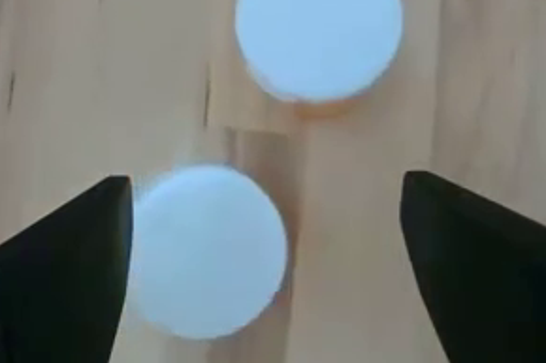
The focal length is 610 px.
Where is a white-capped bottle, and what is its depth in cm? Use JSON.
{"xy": [206, 251], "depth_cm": 15.7}
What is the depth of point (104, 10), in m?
0.243
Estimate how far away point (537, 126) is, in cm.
21.3
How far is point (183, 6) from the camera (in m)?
0.239
